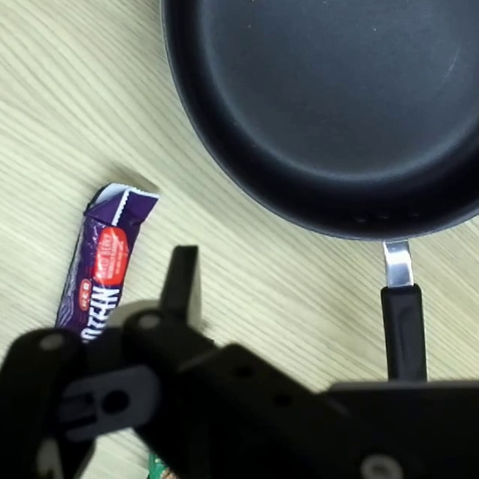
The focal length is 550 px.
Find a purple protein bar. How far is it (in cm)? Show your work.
Position in the image: (121, 205)
Edge pixels: (74, 250), (126, 269)
Apparent size = sqrt((126 - 74)**2 + (269 - 250)**2) = 55 px
True size ~ 3.5 cm
Distance = focal length * true size / apparent size = 550 * 3.5 / 55 = 35.0 cm
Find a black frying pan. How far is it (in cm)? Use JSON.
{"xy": [385, 59], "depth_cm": 38.1}
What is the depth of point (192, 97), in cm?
31.2
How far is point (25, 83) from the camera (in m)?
0.341
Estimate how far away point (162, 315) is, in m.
0.115
